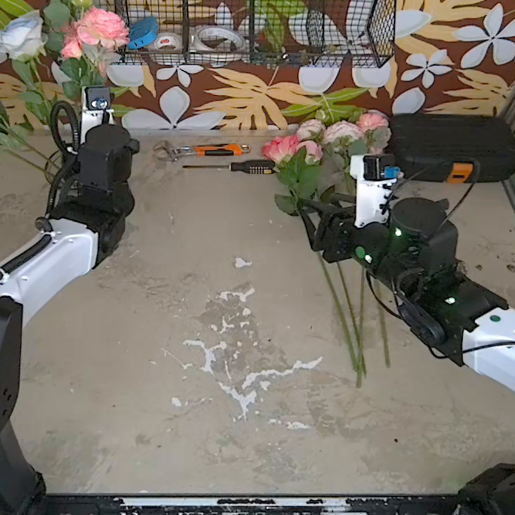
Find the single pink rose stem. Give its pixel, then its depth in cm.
(311, 132), 118.0 cm
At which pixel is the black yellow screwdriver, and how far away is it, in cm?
(266, 166), 114.2 cm
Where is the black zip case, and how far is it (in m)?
(462, 146), 1.203 m
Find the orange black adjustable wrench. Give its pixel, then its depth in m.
(162, 148), 1.197 m
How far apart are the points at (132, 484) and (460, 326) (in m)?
0.511
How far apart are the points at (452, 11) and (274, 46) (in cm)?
32.9
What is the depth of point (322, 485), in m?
0.799
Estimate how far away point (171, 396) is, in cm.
87.4
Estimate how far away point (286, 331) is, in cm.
94.8
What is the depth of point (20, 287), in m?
0.528
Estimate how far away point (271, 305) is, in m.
0.972
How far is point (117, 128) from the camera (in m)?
0.715
